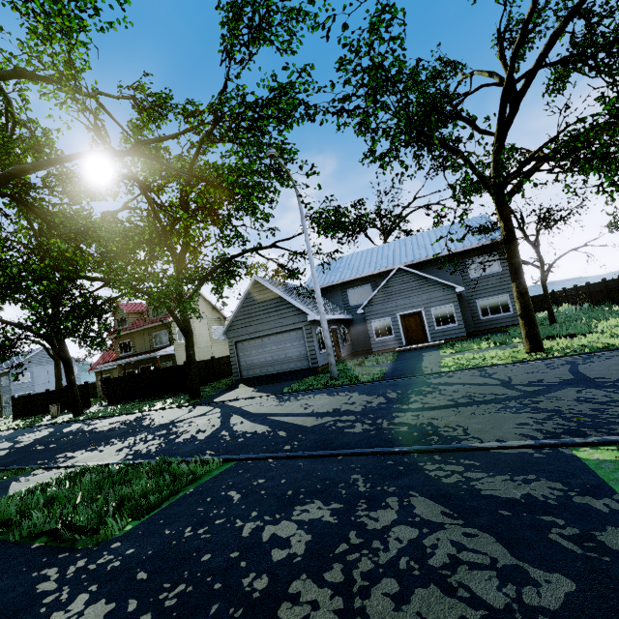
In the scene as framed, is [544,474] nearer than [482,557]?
No

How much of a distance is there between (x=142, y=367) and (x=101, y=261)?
1247 cm

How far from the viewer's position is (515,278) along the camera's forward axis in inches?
449

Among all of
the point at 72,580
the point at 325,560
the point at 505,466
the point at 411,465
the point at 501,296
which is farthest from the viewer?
the point at 501,296

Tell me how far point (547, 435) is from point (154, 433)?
10.8 metres

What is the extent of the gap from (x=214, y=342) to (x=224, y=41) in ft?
89.1

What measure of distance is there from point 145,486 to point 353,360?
579 inches

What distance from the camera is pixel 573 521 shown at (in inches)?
104

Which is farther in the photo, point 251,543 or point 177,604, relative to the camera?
point 251,543

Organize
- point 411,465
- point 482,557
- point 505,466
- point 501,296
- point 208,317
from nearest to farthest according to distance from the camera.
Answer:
point 482,557 < point 505,466 < point 411,465 < point 501,296 < point 208,317

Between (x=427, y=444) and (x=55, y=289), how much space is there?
16496 millimetres

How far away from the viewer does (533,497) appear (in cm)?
309

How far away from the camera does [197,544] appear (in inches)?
133

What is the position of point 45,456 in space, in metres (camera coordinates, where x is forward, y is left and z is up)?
(10.16, 8.66, -4.84)

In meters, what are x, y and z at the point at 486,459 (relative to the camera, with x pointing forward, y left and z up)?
(4.18, -2.40, -2.03)

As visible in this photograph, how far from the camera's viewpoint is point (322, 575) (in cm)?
256

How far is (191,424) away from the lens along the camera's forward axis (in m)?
10.8

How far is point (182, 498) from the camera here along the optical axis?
4.68 m

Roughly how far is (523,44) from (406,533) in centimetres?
1676

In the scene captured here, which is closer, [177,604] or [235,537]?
[177,604]

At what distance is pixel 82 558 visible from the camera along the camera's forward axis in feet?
11.5

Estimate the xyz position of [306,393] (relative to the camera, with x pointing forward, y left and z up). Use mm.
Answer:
(12711, 139, -3436)

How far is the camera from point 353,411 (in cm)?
817
